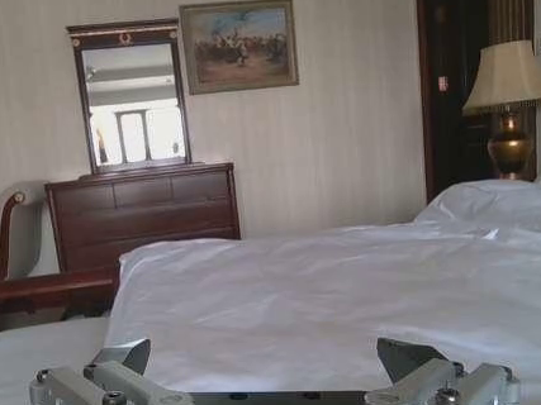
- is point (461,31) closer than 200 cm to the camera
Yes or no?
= No
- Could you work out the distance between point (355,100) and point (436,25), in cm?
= 77.0
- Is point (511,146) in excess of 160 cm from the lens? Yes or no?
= Yes
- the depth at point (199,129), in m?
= 3.586
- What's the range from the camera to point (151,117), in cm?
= 346.7
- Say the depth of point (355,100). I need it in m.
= 3.839
